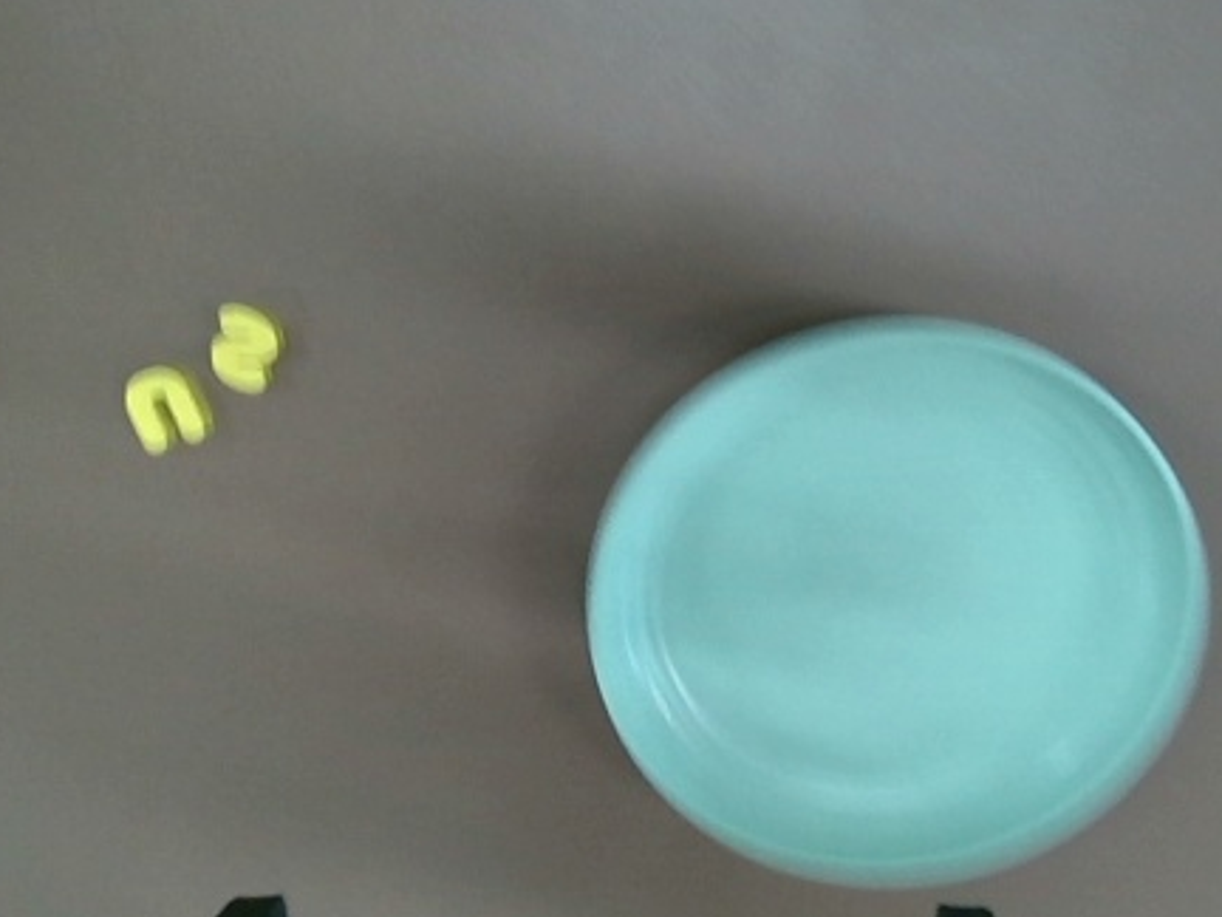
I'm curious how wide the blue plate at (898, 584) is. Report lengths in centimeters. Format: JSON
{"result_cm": 19.9}

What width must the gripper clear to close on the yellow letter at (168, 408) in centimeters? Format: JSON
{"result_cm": 2.6}

